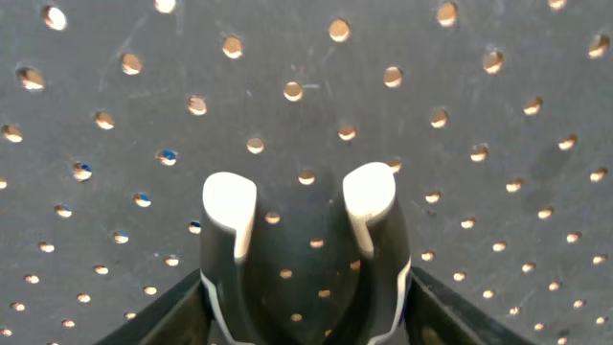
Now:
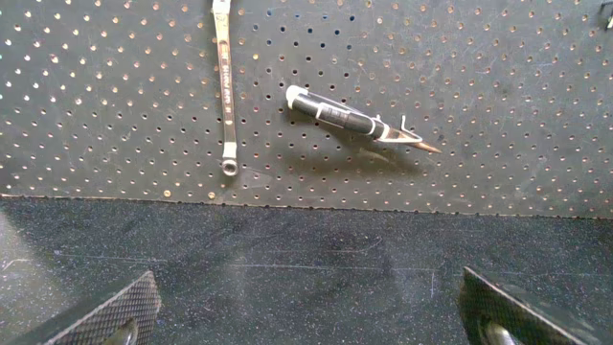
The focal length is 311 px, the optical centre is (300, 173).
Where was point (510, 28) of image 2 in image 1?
[566, 236]
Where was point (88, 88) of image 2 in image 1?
out of view
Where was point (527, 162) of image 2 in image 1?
out of view
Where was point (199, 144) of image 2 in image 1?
out of view
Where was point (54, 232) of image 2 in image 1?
out of view
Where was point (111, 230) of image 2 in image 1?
out of view
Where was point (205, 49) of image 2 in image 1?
out of view
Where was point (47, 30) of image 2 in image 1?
out of view
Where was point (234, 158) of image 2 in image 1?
out of view
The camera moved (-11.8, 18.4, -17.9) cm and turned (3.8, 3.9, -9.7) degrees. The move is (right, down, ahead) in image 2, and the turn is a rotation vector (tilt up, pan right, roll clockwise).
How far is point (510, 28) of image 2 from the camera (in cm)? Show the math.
Match in image 1: (566, 236)
Lens distortion: small
Without the rotation = (566, 236) rotated by (-3.8, -3.9, 9.7) degrees = (521, 295)
Parallax in y = 295 - 28 = 267 px
Pixels from centre = 295 - 173 = 122 px
Depth = (focal length * move down - pixels from centre * move ahead) / parallax = (311 * 18.4 - 122 * (-17.9)) / 267 = (5722.4 - (-2183.8)) / 267 = 7906.2 / 267 = 29.6 cm
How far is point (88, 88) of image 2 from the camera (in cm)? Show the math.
Match in image 1: out of view, so can't triangulate
Estimated depth ~ 31.5 cm
